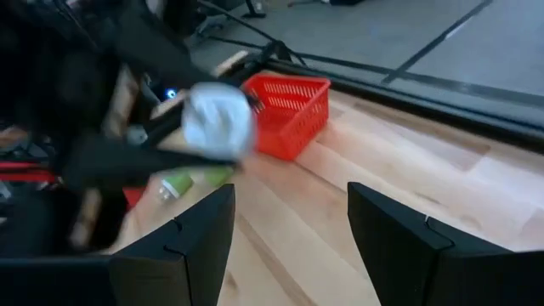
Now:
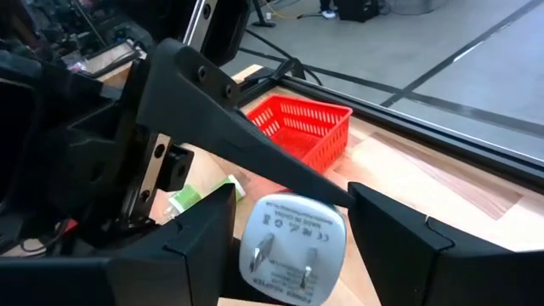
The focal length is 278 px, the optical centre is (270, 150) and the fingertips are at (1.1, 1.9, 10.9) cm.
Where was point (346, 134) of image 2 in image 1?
[326, 106]
